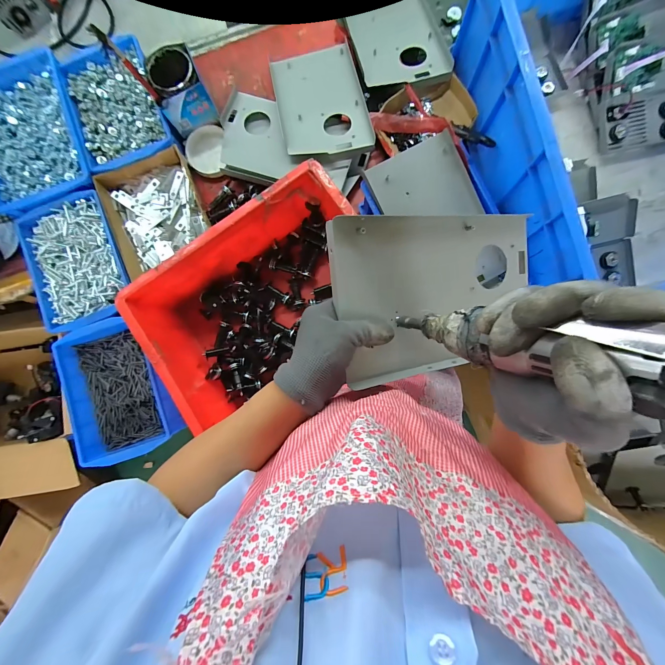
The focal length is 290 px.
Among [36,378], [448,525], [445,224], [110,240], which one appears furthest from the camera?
[36,378]

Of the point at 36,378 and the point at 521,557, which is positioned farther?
the point at 36,378

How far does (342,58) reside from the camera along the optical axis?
0.586 m

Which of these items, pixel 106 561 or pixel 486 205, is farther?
pixel 486 205

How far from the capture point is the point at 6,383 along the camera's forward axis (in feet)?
3.783

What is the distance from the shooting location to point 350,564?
13.5 cm

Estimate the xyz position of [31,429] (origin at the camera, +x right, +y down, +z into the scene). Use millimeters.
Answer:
(-917, 294, 881)

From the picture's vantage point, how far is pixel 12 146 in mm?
592

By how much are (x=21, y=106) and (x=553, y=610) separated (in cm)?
107.5

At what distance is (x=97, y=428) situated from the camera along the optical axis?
1.909ft

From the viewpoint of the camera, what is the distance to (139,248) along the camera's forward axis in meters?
0.606

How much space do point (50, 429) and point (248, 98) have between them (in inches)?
43.60

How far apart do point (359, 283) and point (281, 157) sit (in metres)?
0.432

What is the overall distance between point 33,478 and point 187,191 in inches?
53.30

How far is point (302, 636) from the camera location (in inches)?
4.67

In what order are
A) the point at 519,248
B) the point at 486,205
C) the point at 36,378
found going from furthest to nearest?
the point at 36,378 → the point at 486,205 → the point at 519,248

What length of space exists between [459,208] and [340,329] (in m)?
0.395

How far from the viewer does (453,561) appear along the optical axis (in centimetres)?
14.2

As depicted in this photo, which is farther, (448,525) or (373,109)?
(373,109)

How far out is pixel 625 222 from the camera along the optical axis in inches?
19.94

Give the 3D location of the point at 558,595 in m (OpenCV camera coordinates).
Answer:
(0.108, 0.126, 0.138)

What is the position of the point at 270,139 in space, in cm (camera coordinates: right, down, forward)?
(-12.5, -38.8, 58.2)

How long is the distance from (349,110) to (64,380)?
75.2 centimetres
